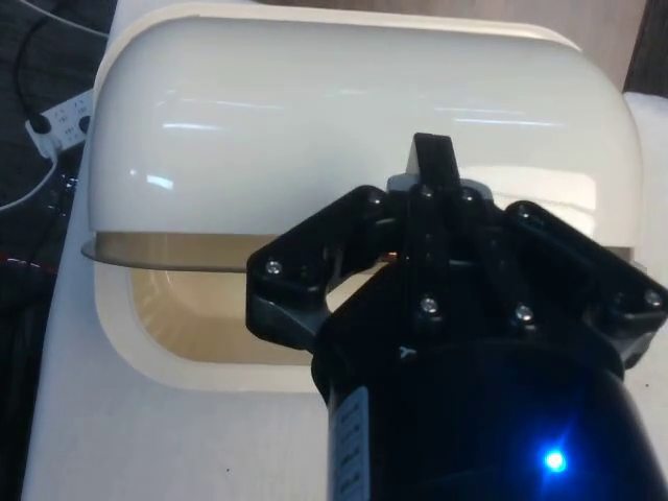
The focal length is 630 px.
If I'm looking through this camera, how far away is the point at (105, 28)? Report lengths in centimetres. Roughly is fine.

The depth is 130 cm.

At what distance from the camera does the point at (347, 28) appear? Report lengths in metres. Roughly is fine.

Estimated at 0.36 m.

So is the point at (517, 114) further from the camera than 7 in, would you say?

yes

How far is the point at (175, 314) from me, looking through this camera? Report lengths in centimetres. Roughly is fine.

The depth is 54 cm.

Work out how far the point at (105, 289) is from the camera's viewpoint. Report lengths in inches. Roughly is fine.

Somewhere near 17 in.

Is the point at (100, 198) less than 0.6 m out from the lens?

yes

